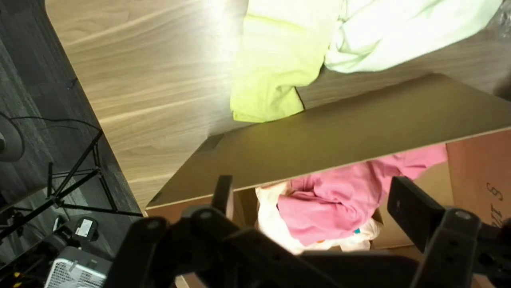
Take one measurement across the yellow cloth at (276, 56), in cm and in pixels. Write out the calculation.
True size ≈ 15.5 cm
Opposite edges: (238, 49), (320, 66)
Size in pixels = √((320 − 238)² + (66 − 49)²) = 84 px
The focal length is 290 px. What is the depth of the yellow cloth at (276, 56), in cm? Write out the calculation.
Depth = focal length × true size ÷ size in pixels = 290 × 15.5 ÷ 84 = 53.5 cm
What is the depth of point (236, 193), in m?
0.69
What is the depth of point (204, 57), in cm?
58.1
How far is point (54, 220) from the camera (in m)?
2.05
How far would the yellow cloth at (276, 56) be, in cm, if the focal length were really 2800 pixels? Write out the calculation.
Depth = focal length × true size ÷ size in pixels = 2800 × 15.5 ÷ 84 = 516.7 cm
